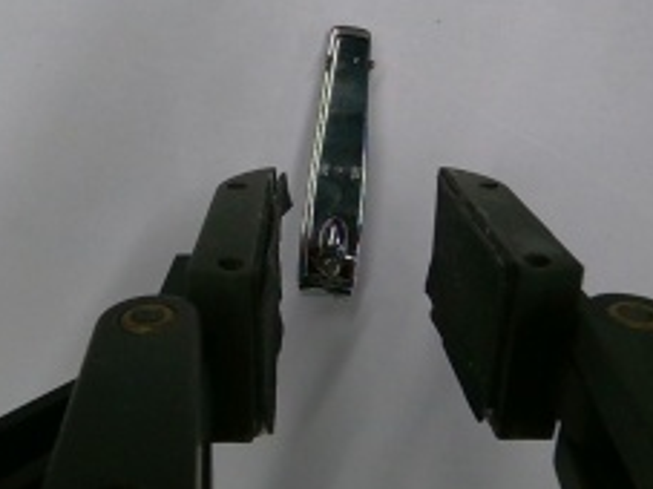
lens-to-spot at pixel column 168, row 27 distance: 5.2 inches
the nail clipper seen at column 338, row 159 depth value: 5.0 inches
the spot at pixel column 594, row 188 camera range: 5.5 inches
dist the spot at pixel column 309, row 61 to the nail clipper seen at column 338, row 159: 1.0 inches
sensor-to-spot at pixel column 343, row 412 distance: 5.3 inches
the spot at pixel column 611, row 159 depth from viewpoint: 5.5 inches
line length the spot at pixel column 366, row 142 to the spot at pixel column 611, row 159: 2.2 inches
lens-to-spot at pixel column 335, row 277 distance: 5.0 inches
